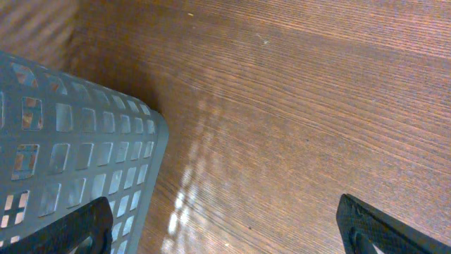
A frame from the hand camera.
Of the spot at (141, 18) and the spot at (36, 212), the spot at (141, 18) is lower.
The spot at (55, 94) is 178mm above the work surface.
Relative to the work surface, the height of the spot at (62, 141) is 171mm.
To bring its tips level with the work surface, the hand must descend 194mm.
